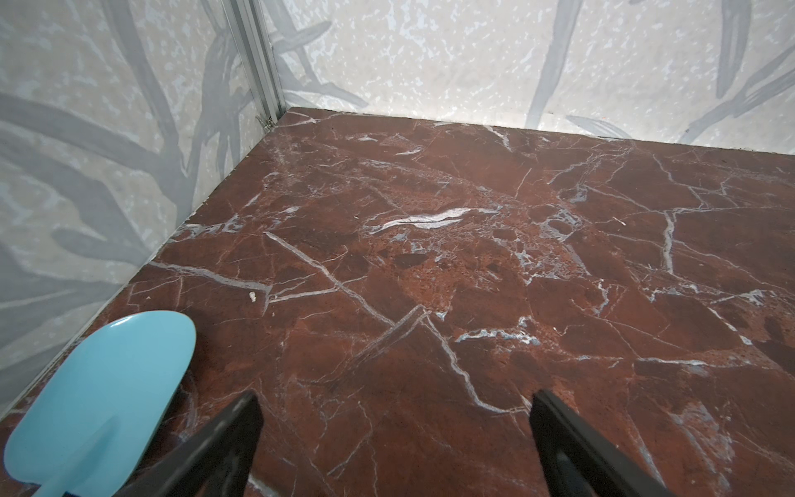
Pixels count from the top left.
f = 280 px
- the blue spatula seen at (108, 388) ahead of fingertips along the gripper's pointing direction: 1.7 inches.
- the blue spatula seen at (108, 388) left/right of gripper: Left.
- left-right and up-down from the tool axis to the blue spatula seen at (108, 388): Left 6.0 inches, down 1.7 inches.
